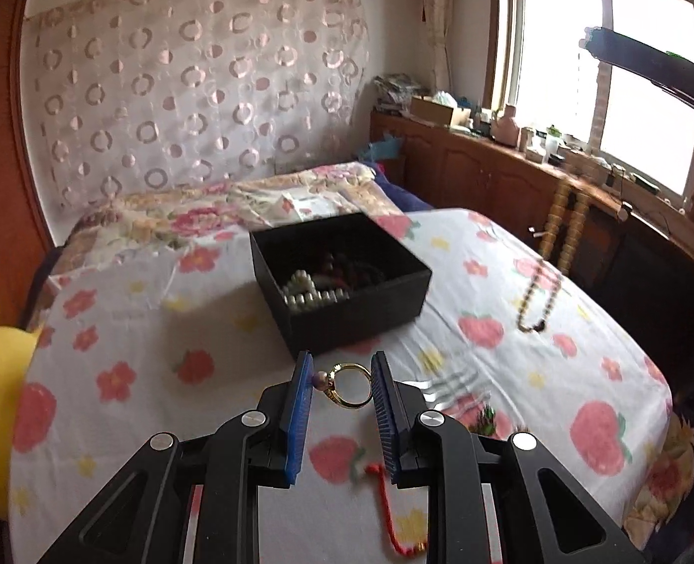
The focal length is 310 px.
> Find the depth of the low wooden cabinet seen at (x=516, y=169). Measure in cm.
Approximately 121.5 centimetres.
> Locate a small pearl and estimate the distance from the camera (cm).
(x=350, y=386), 22.5 centimetres
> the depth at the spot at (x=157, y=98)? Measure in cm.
Approximately 134.8 centimetres.
